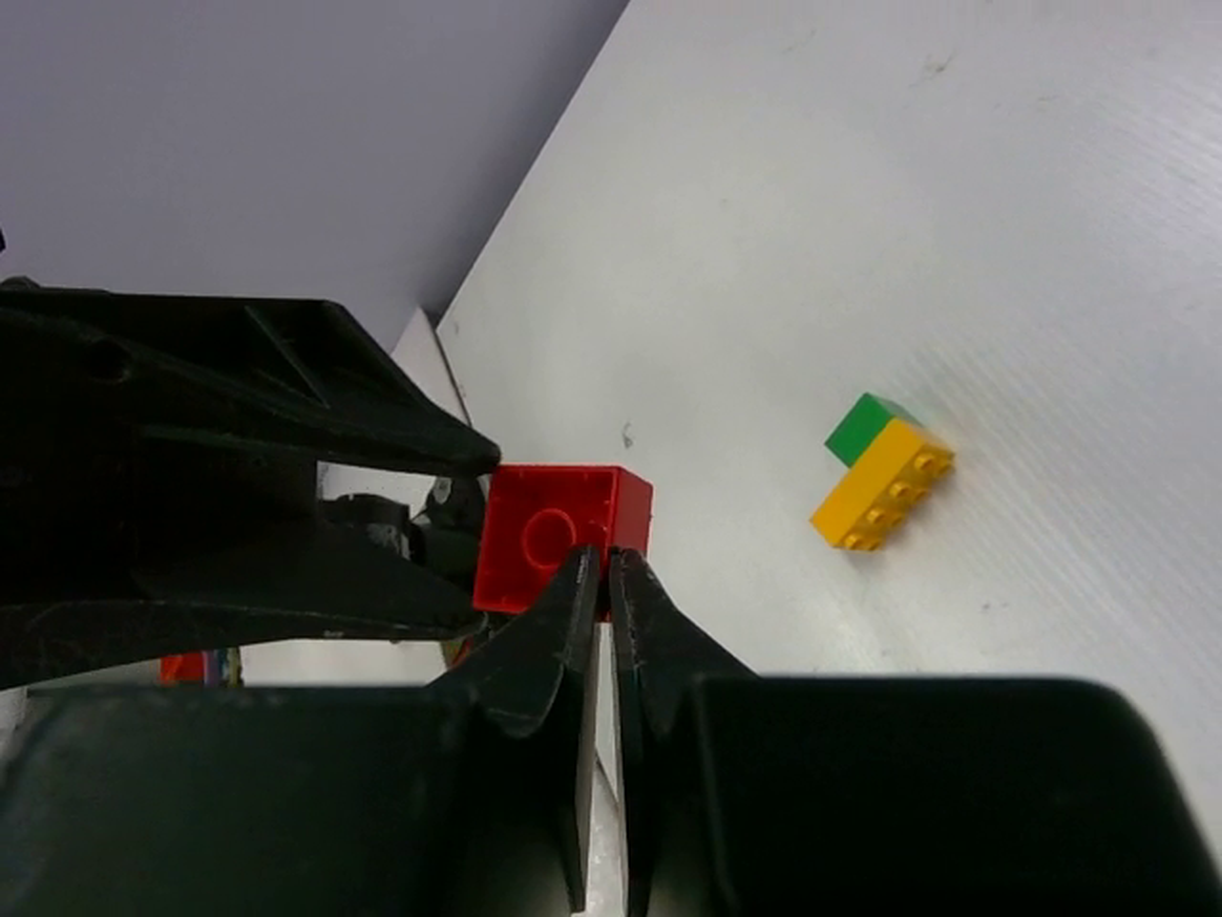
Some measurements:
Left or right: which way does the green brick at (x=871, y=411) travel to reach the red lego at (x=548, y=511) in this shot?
Left
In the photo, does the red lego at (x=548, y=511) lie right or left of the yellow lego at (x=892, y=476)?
Left
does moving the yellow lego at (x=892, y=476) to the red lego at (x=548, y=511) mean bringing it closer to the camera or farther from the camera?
Closer
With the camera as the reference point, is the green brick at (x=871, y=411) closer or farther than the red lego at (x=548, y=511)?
Farther
